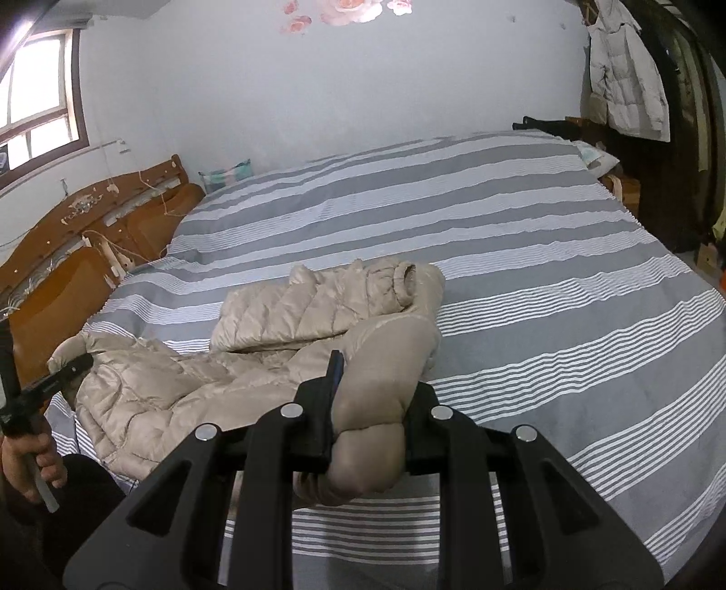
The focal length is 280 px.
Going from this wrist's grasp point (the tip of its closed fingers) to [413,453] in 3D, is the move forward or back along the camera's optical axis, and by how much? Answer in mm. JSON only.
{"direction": "back", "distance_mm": 63}

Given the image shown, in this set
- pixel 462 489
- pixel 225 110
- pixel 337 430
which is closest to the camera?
pixel 462 489

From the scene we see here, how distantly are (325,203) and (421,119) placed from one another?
2.759ft

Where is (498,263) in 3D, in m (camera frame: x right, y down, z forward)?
(0.346, -0.061, 0.647)

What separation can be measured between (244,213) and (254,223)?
99 mm

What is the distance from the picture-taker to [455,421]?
0.235ft

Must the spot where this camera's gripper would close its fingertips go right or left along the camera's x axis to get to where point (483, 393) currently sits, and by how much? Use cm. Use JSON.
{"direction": "right", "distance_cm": 18.1}

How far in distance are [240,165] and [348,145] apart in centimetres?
70.8

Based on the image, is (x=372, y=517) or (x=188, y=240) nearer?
(x=372, y=517)

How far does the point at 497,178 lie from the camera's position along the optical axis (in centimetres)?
92.8

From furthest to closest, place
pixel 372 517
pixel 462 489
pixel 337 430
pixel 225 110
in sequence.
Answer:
pixel 225 110
pixel 372 517
pixel 337 430
pixel 462 489

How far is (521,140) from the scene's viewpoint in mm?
1037

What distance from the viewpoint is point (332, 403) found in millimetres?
83

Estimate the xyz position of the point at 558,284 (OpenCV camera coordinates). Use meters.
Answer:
(0.440, -0.007, 0.512)

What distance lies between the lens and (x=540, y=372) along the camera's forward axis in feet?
1.18

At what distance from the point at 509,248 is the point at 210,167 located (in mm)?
1831

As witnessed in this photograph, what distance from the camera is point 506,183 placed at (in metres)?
0.90

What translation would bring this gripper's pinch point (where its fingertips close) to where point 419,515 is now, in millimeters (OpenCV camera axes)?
(67, 228, 111)

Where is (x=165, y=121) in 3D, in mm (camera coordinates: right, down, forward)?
(-1403, -1194, 1368)

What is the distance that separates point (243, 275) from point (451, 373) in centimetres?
81.3

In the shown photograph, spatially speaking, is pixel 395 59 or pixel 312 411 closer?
pixel 312 411

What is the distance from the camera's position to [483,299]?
54.9 cm

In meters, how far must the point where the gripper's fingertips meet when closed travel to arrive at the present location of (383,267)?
0.36

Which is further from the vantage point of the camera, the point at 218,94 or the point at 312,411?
the point at 218,94

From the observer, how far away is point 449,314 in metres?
0.54

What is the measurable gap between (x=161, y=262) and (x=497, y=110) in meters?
2.04

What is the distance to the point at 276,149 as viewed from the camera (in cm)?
152.9
